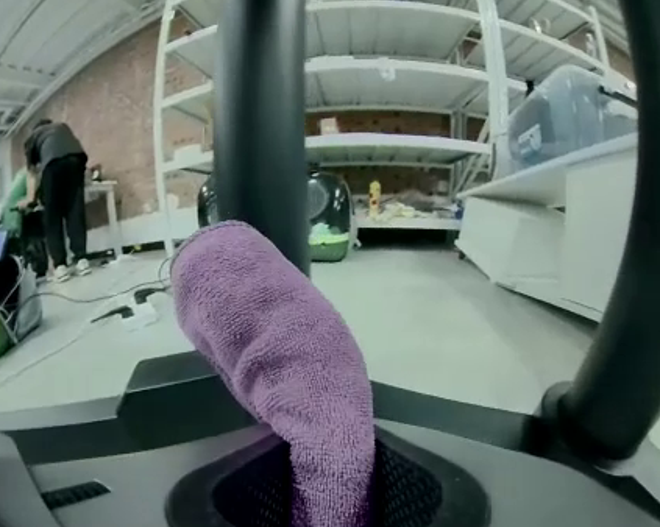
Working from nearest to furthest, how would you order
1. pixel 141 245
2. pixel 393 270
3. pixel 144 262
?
pixel 393 270
pixel 144 262
pixel 141 245

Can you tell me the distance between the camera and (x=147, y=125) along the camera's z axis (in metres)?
1.885

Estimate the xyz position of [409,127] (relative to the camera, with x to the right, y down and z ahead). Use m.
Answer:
(0.603, -1.076, 1.699)

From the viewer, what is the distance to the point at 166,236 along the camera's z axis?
4.585 feet

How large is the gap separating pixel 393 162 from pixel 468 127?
0.673m

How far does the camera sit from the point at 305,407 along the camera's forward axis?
0.071m

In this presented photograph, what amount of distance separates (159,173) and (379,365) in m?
1.679

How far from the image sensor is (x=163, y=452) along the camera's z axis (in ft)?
0.165

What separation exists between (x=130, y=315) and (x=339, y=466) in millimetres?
650

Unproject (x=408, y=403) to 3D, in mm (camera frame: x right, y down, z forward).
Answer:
(47, 82, 121)

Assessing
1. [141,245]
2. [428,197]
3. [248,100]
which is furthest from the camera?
[141,245]

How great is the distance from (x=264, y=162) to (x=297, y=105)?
3.4cm

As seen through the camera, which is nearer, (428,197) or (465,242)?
(465,242)

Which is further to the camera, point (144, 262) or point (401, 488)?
point (144, 262)

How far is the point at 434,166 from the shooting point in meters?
1.703

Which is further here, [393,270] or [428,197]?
[428,197]

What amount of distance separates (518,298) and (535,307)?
0.070 m

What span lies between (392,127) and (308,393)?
2.045 metres

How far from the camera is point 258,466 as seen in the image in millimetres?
57

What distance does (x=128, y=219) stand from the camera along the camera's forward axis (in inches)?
82.35

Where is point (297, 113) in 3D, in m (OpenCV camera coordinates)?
(-0.016, -0.072, 0.106)

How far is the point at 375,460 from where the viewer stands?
0.066 meters

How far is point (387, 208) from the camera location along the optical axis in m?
1.371
